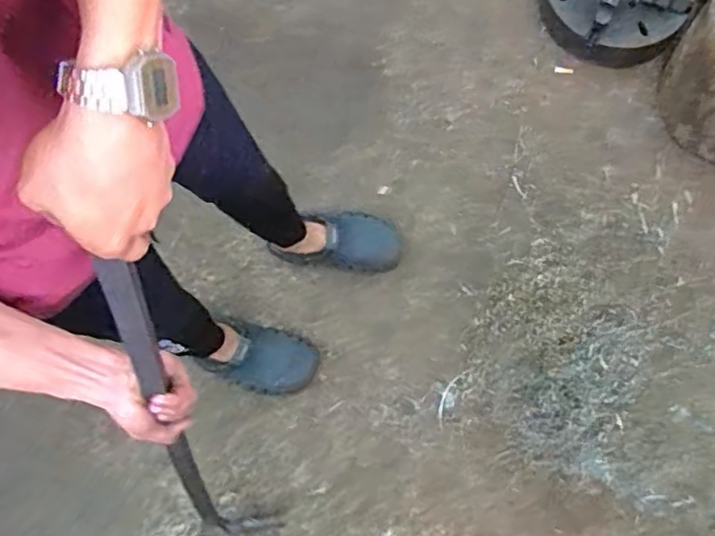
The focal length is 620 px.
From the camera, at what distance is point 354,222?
4.363ft

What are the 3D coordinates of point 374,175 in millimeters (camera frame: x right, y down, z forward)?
(44, -207, 1372)

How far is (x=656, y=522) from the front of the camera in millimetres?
1162

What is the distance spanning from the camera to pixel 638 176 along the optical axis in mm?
1314

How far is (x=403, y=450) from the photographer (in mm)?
1245

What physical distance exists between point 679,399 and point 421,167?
0.722 m

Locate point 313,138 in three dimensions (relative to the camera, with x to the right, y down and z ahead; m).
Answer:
(-0.092, -0.293, 1.399)

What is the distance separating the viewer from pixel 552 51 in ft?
4.529

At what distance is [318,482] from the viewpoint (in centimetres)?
126.6

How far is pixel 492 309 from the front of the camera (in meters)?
1.198

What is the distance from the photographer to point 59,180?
346 millimetres

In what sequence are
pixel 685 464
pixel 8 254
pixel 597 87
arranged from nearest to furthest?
pixel 8 254 < pixel 685 464 < pixel 597 87

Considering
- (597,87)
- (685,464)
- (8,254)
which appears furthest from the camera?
(597,87)

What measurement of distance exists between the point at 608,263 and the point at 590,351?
21.2 cm

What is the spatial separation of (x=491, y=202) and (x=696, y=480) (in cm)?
68.9

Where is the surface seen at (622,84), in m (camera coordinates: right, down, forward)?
(0.602, -0.415, 1.318)

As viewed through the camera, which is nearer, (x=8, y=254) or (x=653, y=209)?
(x=8, y=254)

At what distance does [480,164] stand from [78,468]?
102.1cm

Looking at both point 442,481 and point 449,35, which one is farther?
point 449,35

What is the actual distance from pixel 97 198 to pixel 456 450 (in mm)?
1007

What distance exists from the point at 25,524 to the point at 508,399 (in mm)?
953

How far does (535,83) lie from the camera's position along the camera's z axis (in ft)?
4.459

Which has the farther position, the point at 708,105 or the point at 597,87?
the point at 597,87
